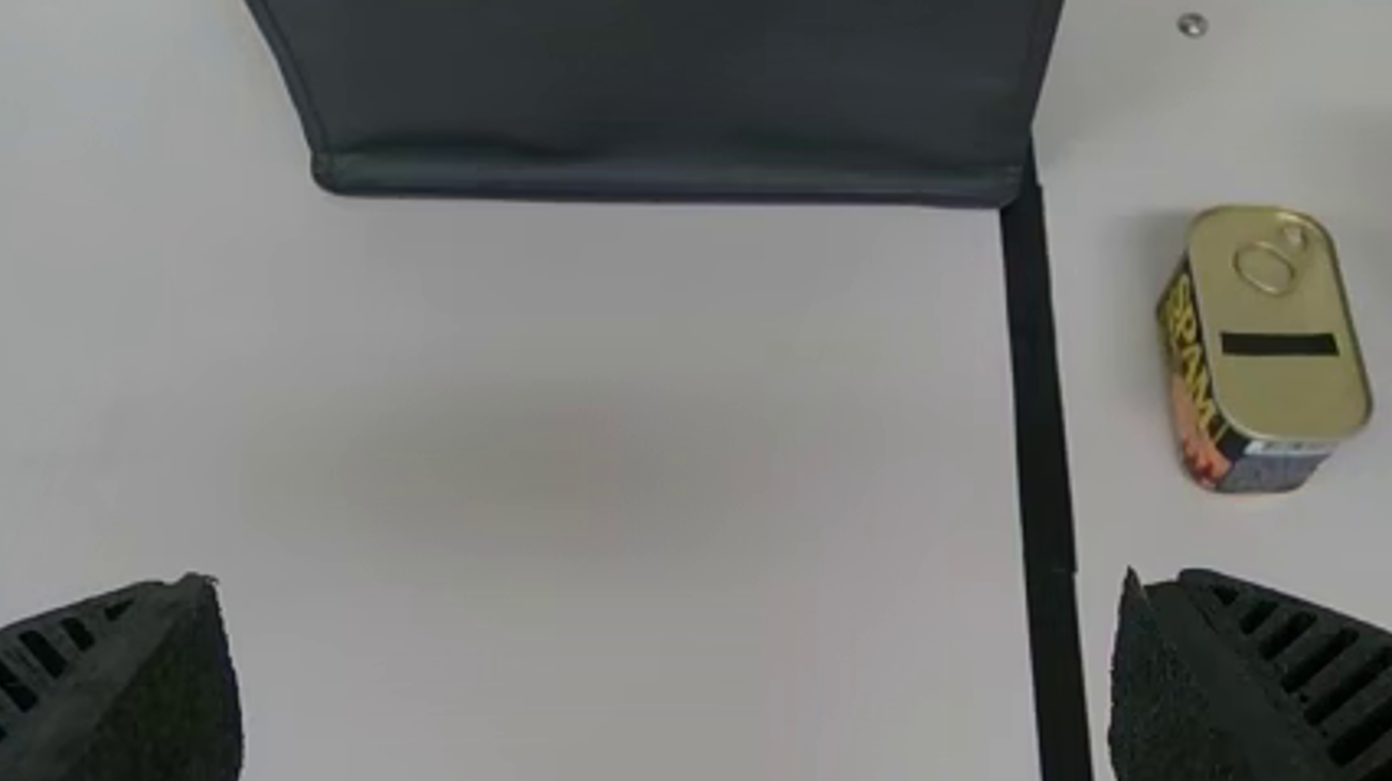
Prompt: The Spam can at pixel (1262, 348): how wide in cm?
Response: 6.6

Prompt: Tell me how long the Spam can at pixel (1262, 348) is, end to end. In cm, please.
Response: 10.9

